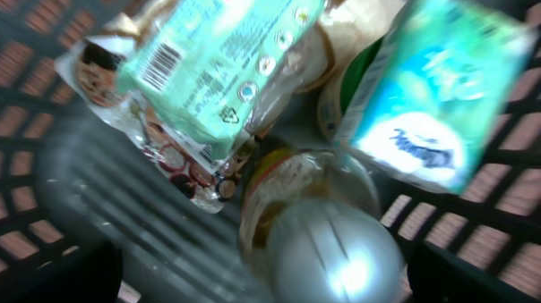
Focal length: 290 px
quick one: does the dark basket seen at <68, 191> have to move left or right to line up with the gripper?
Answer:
Right.
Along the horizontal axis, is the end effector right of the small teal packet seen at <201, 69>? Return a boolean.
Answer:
True
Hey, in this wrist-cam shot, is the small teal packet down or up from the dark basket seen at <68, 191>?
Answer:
Up.
